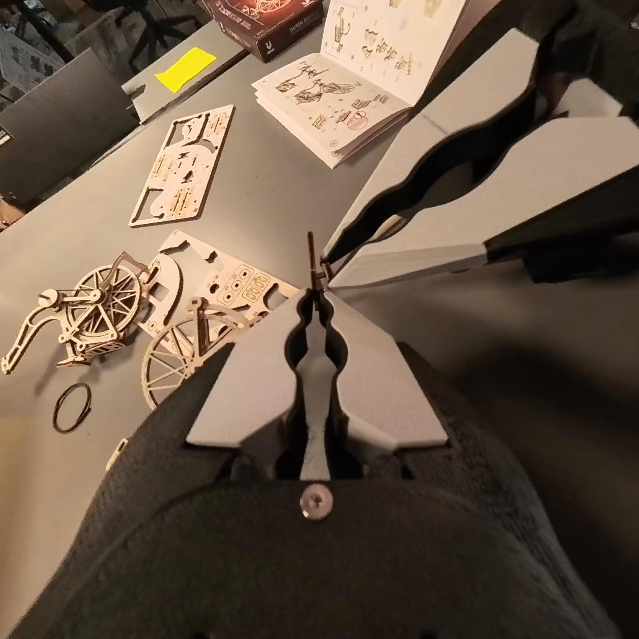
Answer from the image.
Say the depth of pixel (387, 262).
Answer:
Pixel (387, 262) sits about 4.2 inches away.
Nearer to camera: pixel (529, 26), or pixel (278, 82)?
Answer:
Pixel (529, 26) sits closer.
So how much further back is pixel (170, 6) than pixel (106, 322), then?
Answer:
Depth difference is 81.6 inches.
Is pixel (172, 66) further back in the scene than pixel (333, 455)? Answer yes or no.
Answer:
yes
